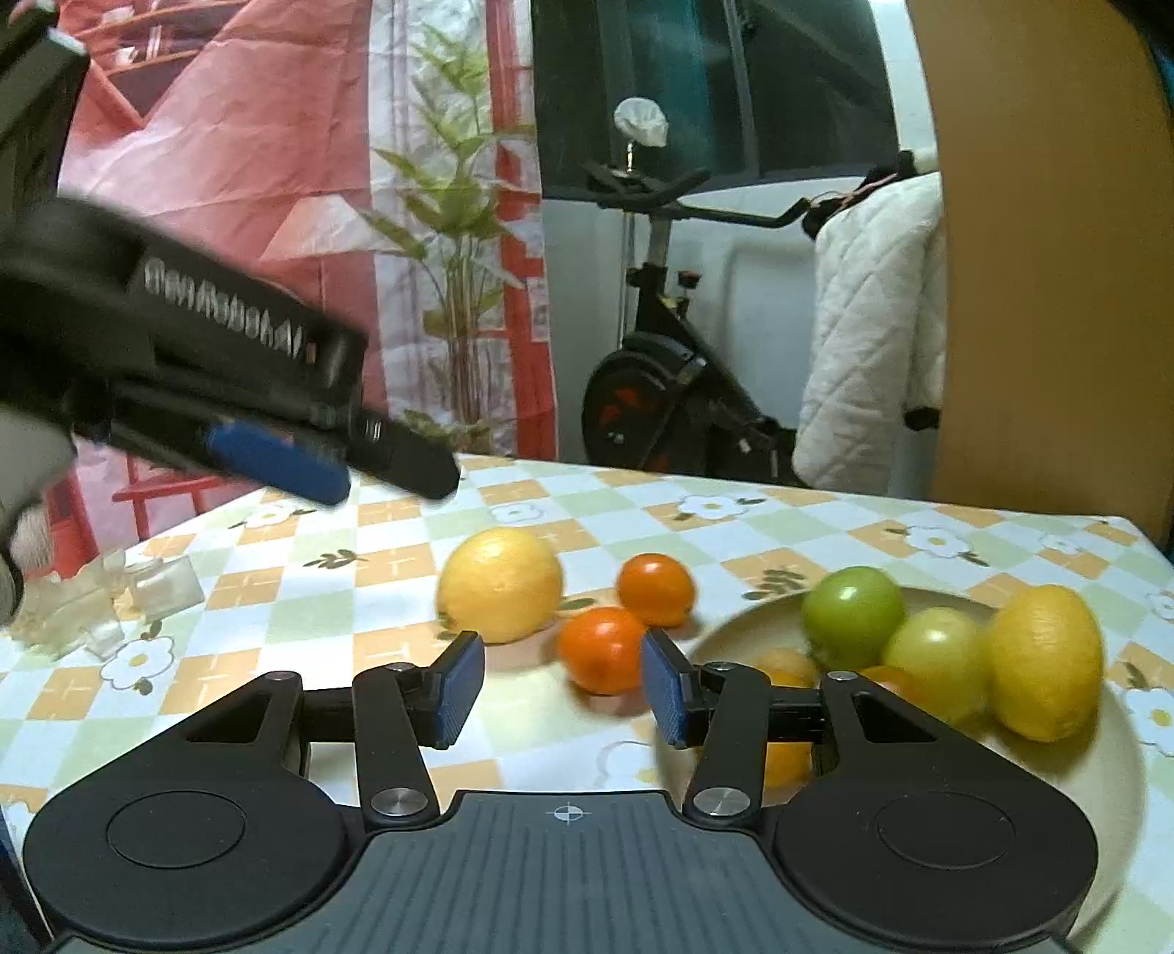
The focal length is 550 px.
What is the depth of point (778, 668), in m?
0.193
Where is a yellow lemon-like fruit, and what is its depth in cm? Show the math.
Location: (499, 588)
Opposite edges: (446, 561), (557, 608)
Apparent size = sqrt((557 - 446)**2 + (608 - 561)**2) = 121 px
True size ~ 5.7 cm
Distance = focal length * true size / apparent size = 550 * 5.7 / 121 = 25.9 cm
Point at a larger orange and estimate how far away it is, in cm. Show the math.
Location: (596, 641)
Opposite edges: (596, 693), (604, 607)
Apparent size = sqrt((604 - 596)**2 + (693 - 607)**2) = 86 px
True size ~ 3.7 cm
Distance = focal length * true size / apparent size = 550 * 3.7 / 86 = 23.7 cm
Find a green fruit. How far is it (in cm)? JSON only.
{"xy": [853, 607], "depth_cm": 19.7}
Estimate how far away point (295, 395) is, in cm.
10.2
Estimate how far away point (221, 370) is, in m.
0.091
